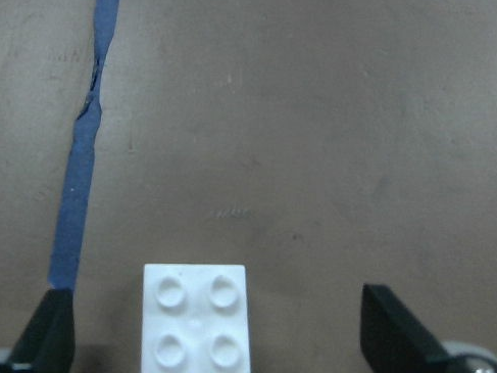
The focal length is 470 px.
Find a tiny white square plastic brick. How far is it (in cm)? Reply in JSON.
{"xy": [194, 301], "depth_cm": 14.3}
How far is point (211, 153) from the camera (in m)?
0.18
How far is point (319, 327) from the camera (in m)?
0.16
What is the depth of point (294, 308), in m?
0.16
